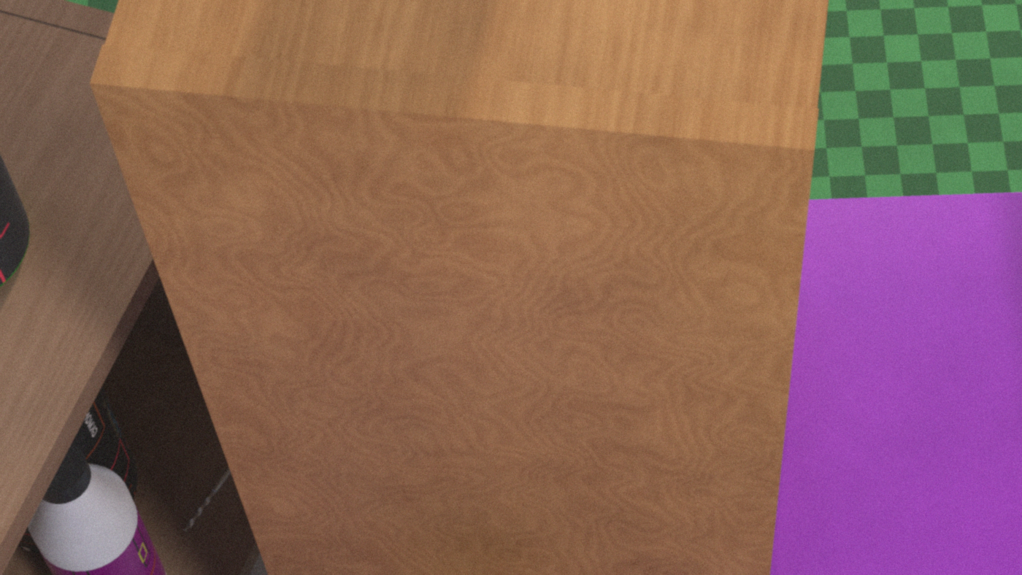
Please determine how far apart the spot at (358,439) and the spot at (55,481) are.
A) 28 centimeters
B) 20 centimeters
A
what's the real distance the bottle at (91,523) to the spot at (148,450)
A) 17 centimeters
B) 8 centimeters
A
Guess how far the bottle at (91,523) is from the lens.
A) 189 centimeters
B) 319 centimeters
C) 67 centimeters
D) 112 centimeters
D
